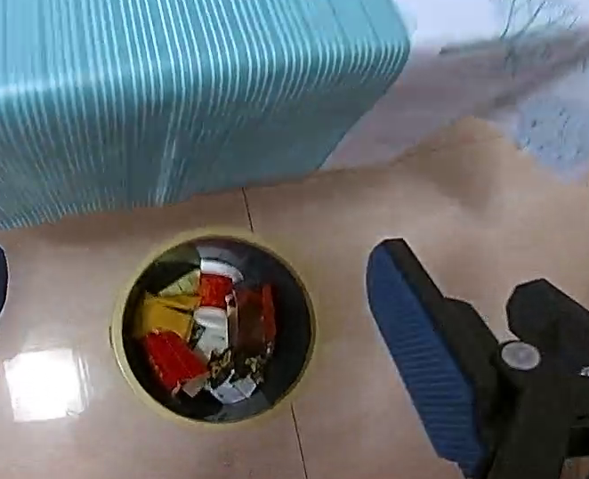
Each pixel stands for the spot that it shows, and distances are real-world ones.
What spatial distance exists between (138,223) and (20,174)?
60.8 centimetres

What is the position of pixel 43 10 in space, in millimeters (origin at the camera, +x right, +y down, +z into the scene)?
(-115, -103, 216)

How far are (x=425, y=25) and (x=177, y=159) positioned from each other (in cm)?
15.6

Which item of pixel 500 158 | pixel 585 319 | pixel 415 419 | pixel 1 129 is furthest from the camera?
pixel 500 158

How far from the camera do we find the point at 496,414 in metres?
0.088

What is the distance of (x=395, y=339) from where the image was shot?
0.395 ft

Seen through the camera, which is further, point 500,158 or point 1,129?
point 500,158

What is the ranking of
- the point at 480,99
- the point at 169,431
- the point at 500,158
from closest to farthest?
the point at 480,99, the point at 169,431, the point at 500,158

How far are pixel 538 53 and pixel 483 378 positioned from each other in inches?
11.45

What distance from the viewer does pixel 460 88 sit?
1.055 feet

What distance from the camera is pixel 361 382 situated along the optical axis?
2.999ft

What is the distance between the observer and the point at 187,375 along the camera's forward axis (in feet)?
2.189

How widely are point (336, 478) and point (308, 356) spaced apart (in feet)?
1.183

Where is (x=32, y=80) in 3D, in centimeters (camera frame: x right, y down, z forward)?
(-11.2, -6.5, 20.8)

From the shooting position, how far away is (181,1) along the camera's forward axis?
0.236 meters

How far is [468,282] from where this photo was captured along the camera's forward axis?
1.003 meters

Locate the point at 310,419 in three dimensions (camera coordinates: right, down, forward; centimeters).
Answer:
(3.5, 30.1, 87.8)

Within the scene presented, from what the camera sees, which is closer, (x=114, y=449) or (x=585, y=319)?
(x=585, y=319)

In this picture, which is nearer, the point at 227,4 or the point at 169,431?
the point at 227,4

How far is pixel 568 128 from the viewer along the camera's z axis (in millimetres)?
448

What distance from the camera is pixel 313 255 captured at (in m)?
0.931

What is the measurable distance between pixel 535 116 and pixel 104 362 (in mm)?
680

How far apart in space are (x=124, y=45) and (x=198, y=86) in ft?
0.127
